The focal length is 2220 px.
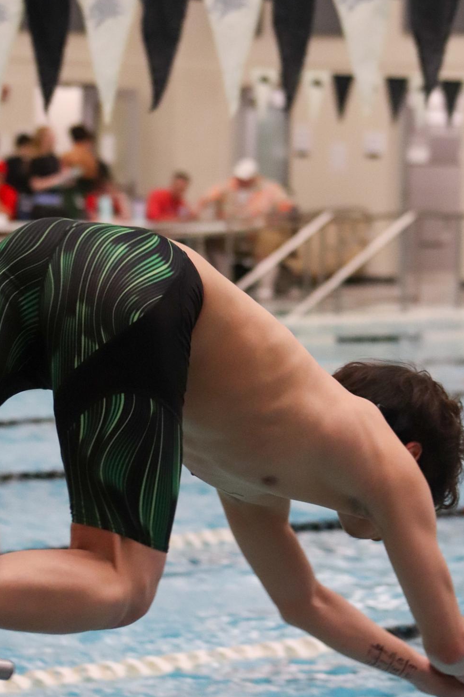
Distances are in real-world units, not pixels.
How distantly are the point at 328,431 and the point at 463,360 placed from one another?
11496 millimetres

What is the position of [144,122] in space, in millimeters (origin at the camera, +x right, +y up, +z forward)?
(-1023, 2631, 25852)

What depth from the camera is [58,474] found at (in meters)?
9.18

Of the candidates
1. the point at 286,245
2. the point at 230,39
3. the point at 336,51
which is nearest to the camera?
the point at 230,39

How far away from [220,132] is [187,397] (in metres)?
23.5

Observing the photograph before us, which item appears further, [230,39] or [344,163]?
[344,163]

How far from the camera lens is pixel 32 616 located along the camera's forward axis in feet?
8.65

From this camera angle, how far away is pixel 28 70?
23754mm

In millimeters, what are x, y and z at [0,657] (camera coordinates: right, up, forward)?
(-550, -732, 5273)

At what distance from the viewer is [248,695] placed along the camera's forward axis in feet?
16.1

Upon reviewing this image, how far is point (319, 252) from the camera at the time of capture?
18.1m

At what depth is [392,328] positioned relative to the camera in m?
16.6

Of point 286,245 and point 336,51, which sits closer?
point 286,245

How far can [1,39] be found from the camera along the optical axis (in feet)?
39.2

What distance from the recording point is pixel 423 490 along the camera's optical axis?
3270 millimetres

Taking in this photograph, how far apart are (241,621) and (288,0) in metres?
5.36

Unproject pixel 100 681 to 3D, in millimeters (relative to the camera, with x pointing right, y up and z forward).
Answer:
(-298, -757, 5048)

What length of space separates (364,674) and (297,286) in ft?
45.2

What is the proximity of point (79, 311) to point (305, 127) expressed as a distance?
23895 mm

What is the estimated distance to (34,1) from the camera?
11.7m

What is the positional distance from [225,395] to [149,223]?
14.1 meters

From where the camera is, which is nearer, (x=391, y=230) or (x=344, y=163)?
(x=391, y=230)

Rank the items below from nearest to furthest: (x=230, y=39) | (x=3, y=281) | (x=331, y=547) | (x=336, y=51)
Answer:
(x=3, y=281) < (x=331, y=547) < (x=230, y=39) < (x=336, y=51)
